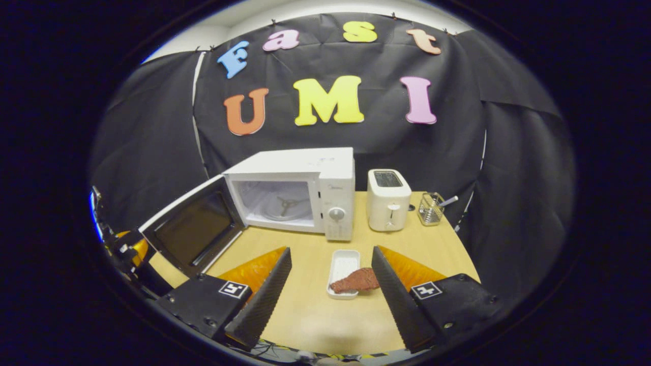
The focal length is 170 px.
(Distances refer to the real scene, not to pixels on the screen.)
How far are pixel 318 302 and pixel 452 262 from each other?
1.328 ft

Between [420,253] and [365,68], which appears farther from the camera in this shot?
[365,68]

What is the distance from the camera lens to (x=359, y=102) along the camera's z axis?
72.7 cm

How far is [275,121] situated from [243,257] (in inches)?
30.16

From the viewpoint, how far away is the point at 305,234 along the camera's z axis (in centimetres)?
54.0

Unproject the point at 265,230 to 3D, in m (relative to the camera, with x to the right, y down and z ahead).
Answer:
(-0.232, 0.185, 0.566)

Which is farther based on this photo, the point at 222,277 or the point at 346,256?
the point at 346,256

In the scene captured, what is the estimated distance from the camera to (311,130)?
0.833 metres

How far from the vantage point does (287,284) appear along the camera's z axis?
0.344 meters

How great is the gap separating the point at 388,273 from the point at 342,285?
275 mm

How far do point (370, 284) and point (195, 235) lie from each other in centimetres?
49.9

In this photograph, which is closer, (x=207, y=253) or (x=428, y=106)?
(x=207, y=253)

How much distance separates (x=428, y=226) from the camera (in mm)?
512

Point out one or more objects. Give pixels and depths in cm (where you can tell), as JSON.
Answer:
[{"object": "white toaster", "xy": [388, 199], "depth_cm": 46.5}, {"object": "wire holder", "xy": [430, 208]}, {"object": "white microwave", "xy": [335, 177], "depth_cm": 38.1}, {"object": "small white tray", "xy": [343, 262], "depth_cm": 39.7}]

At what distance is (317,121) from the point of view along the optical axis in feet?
2.654

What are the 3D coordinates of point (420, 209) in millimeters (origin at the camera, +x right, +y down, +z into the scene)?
(374, 101, 572)

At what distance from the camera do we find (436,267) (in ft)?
1.092

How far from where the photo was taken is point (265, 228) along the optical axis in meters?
0.575
